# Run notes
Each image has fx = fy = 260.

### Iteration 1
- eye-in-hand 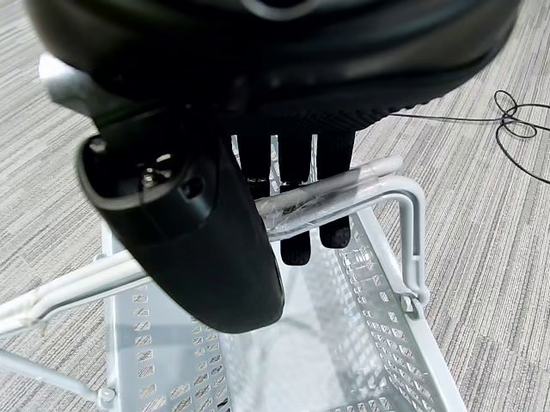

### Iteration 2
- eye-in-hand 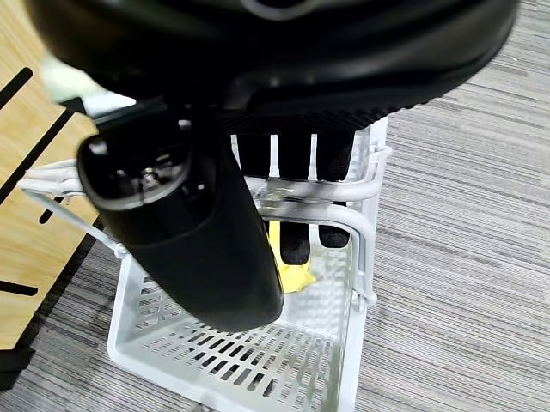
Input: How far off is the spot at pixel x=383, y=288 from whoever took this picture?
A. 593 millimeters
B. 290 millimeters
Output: A.
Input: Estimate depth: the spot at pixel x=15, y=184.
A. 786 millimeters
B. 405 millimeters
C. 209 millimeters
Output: B.
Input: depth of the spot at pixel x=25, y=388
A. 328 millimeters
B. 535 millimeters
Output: B.
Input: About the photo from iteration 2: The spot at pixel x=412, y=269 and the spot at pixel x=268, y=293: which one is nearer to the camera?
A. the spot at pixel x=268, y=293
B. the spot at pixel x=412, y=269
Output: A.
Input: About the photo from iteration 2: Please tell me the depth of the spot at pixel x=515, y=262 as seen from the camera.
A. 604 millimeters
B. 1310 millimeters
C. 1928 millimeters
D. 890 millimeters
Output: A.
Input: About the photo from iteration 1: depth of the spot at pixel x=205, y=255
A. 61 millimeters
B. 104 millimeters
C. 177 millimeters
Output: A.
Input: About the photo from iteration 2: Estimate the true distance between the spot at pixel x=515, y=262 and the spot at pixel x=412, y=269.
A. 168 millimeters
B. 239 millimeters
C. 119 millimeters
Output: B.
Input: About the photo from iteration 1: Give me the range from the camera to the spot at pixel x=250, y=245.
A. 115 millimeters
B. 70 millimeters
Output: B.
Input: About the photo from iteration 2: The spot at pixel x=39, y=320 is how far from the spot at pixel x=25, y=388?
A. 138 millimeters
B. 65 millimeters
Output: A.
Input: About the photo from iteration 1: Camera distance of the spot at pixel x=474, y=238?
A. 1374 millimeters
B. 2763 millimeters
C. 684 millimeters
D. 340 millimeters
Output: C.
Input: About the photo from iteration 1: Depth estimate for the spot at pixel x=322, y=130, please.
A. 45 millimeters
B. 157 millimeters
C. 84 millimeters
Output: C.
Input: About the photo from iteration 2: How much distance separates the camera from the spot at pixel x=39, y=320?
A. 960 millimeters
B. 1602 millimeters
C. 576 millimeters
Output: C.
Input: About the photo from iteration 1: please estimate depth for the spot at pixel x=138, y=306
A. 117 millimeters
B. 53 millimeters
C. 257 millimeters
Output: C.
